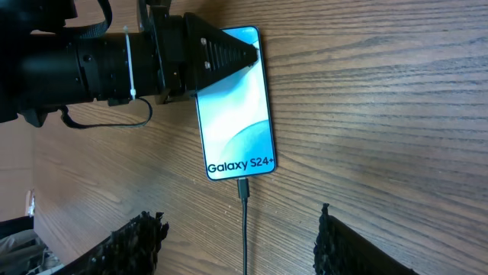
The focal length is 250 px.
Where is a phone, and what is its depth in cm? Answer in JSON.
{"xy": [232, 104], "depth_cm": 27.0}
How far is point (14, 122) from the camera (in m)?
0.634
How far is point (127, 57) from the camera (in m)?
0.196
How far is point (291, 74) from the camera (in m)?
0.257
